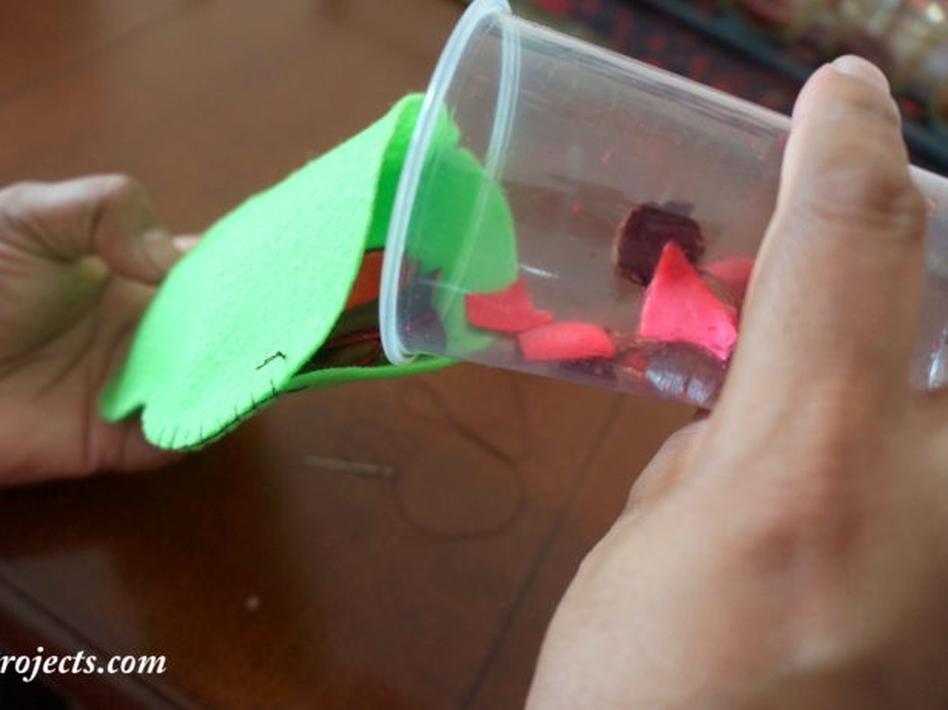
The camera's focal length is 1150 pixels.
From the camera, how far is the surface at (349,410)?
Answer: About 37.6 centimeters
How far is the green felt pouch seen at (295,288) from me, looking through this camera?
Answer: About 27.3 centimeters
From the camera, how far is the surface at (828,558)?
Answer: About 20.7 centimeters
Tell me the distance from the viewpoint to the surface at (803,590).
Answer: About 20.7 centimeters
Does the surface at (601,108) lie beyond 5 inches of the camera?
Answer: Yes
